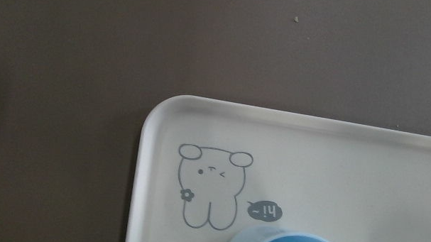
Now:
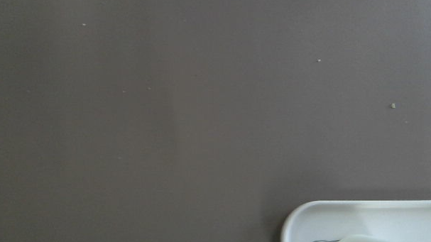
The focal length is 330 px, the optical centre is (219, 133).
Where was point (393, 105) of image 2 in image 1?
[296, 19]
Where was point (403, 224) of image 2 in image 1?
[290, 144]
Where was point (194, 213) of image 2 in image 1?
[58, 93]
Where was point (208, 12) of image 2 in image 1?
out of view
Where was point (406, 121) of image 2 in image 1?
[308, 39]
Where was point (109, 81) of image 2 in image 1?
out of view
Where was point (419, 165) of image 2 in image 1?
[317, 86]
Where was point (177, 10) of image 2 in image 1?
out of view
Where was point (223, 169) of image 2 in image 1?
[98, 53]
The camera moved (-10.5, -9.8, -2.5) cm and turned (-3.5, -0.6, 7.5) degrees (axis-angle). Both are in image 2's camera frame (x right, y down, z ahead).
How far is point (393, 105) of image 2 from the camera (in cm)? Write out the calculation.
Same point in image 1: (296, 19)
Lens distortion: small
With the camera's turn undone = (296, 19) rotated by (3.5, 0.6, -7.5) degrees = (284, -14)
Disparity in y = -14 − 105 = -119 px
Pixels from centre = -14 − 133 = -147 px
Depth = (focal length × move down − pixels from centre × move ahead) / disparity = (330 × (-9.8) − (-147) × (-2.5)) / (-119) = (-3234 − 367.5) / (-119) = -3601.5 / (-119) = 30.3 cm
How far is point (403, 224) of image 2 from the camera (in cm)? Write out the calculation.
Same point in image 1: (290, 144)
Lens distortion: small
With the camera's turn undone = (290, 144) rotated by (3.5, 0.6, -7.5) degrees = (293, 114)
Disparity in x = 293 − 403 = -110 px
Pixels from centre = 293 − 219 = 74 px
Depth = (focal length × move right − pixels from centre × move ahead) / disparity = (330 × (-10.5) − 74 × (-2.5)) / (-110) = (-3465 − (-185)) / (-110) = -3280 / (-110) = 29.8 cm
